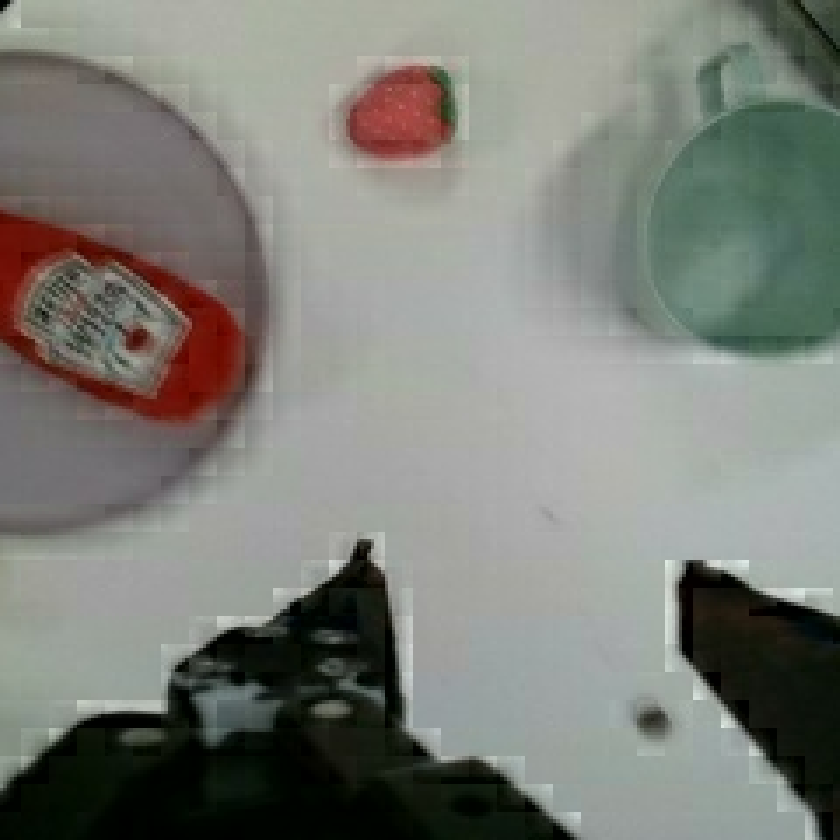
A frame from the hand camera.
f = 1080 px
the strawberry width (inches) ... 2.1
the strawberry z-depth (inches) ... 23.8
